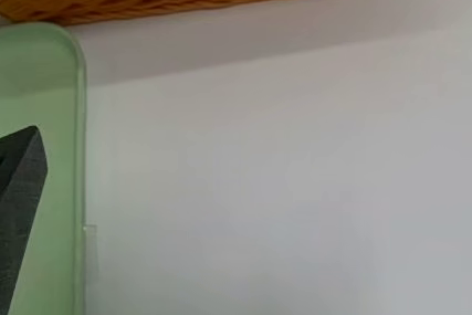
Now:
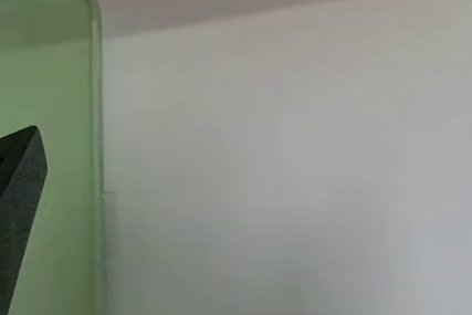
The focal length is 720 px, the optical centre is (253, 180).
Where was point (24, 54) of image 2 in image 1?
[15, 101]
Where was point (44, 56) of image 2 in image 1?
[33, 103]
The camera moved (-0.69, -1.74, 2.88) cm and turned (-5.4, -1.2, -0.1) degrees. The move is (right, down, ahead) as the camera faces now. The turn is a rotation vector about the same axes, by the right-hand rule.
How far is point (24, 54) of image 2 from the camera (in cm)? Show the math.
In image 1: (15, 101)
Lens distortion: small
Without the rotation = (15, 101) rotated by (5.4, 1.2, 0.1) degrees = (28, 32)
Parallax in y = 32 - 54 = -22 px
Pixels from centre = 32 - 180 = -148 px
Depth = (focal length * move down - pixels from centre * move ahead) / parallax = (720 * (-1.74) - (-148) * 2.88) / (-22) = (-1252.8 - (-426.24)) / (-22) = -826.56 / (-22) = 37.6 cm
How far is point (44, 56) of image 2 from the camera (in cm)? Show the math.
In image 1: (33, 103)
Lens distortion: small
Without the rotation = (33, 103) rotated by (5.4, 1.2, 0.1) degrees = (46, 34)
Parallax in y = 34 - 56 = -22 px
Pixels from centre = 34 - 180 = -146 px
Depth = (focal length * move down - pixels from centre * move ahead) / parallax = (720 * (-1.74) - (-146) * 2.88) / (-22) = (-1252.8 - (-420.48)) / (-22) = -832.32 / (-22) = 37.8 cm
